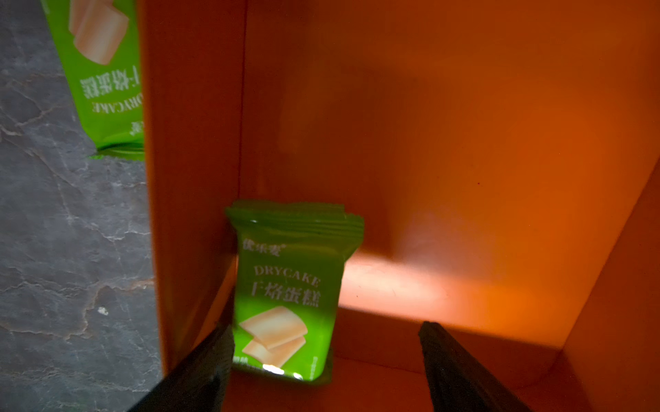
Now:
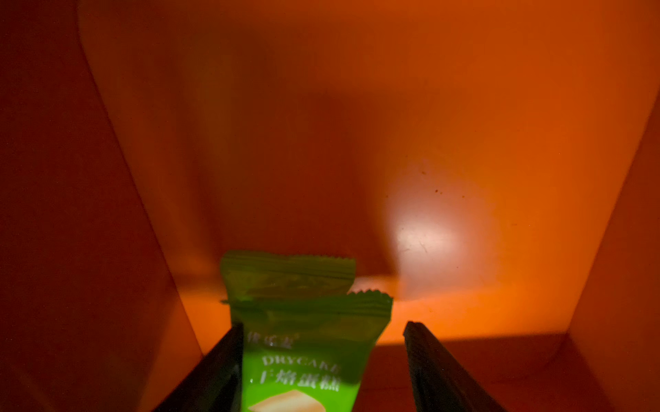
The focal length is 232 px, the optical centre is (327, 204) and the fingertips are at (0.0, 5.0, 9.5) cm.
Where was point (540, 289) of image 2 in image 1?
[544, 299]
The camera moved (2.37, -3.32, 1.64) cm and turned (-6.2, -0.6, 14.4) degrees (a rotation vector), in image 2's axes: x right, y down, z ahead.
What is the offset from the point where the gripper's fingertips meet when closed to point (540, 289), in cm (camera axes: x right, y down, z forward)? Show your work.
Same point in image 1: (544, 299)
Lens distortion: small
Corrected for the turn = (544, 299) rotated by (6.2, 0.6, -14.4) degrees = (557, 216)
Parallax in y = 216 - 289 = -73 px
Pixels from centre = 216 - 204 = 12 px
Depth = (focal length × move down - pixels from centre × move ahead) / parallax = (232 × (-3.32) - 12 × 1.64) / (-73) = (-770.24 - 19.68) / (-73) = -789.92 / (-73) = 10.8 cm
Right of the camera ≈ 9.9 cm
Down from the camera ≈ 3.7 cm
Offset = (right, down, depth) - fingertips = (9.9, 3.7, 10.8) - (0.0, 5.0, 9.5) = (9.9, -1.3, 1.3) cm
Is that point where the fingertips would close? no
